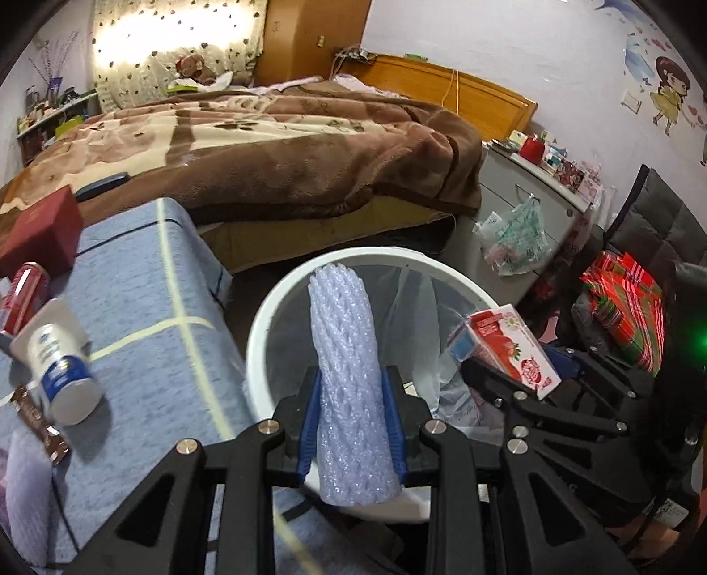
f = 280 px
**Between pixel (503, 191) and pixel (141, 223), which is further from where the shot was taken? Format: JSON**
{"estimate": "pixel (503, 191)"}

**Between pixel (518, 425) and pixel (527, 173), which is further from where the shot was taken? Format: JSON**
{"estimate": "pixel (527, 173)"}

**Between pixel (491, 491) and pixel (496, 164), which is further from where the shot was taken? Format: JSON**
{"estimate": "pixel (496, 164)"}

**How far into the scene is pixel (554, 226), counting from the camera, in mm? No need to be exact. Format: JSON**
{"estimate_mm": 676}

